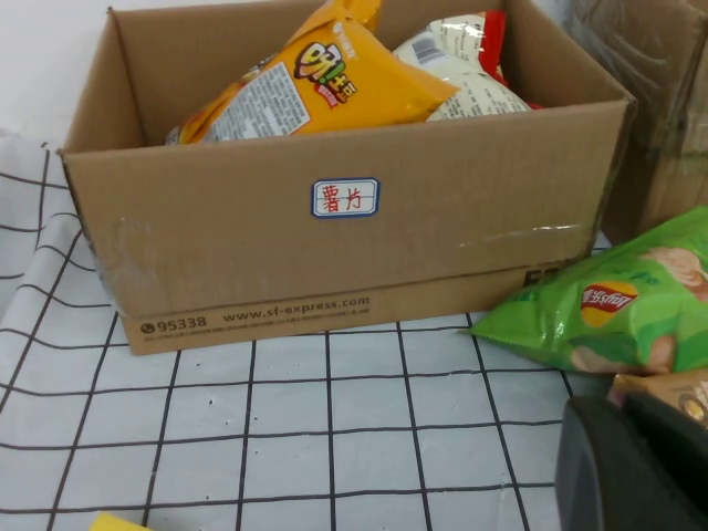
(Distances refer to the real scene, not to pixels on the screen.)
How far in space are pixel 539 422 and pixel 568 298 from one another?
2.99 inches

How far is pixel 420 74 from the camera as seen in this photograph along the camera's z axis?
413 mm

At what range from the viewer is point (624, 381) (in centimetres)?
35.2

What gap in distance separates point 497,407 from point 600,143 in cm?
16.7

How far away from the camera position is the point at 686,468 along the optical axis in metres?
0.088

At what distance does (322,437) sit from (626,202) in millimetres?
280

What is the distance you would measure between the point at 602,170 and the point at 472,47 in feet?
0.529

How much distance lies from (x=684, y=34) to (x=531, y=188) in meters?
0.126

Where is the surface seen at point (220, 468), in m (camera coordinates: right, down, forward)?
(-0.072, 0.109, 0.376)

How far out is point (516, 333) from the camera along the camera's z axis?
408 millimetres

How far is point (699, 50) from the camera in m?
0.388

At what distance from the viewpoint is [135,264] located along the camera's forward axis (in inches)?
15.17

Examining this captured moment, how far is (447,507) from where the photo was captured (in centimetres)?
35.6

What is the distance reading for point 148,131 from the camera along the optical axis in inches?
21.44

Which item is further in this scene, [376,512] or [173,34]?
[173,34]

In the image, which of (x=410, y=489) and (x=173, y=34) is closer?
(x=410, y=489)

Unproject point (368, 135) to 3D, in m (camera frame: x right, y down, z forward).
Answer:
(0.010, -0.074, 0.353)

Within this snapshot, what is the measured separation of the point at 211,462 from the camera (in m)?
0.378

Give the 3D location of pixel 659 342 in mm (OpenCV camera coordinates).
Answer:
(167, 37, 363)

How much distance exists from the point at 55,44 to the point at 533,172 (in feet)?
1.272
